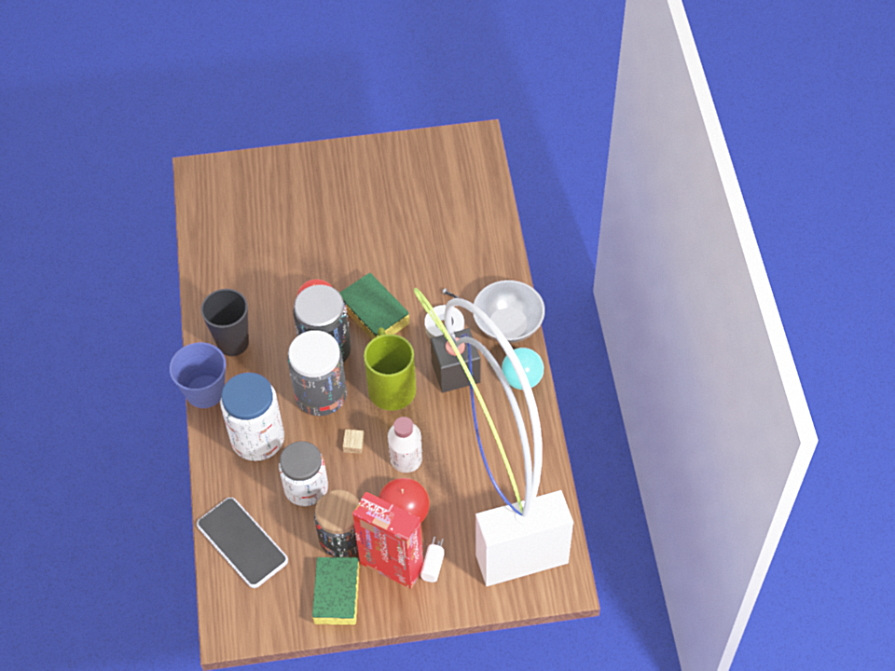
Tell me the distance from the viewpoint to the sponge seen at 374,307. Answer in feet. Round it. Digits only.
8
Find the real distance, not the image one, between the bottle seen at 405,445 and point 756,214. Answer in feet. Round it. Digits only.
5
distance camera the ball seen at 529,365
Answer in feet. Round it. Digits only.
8
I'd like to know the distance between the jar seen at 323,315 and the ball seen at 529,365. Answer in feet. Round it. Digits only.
1
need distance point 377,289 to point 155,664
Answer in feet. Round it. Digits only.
3
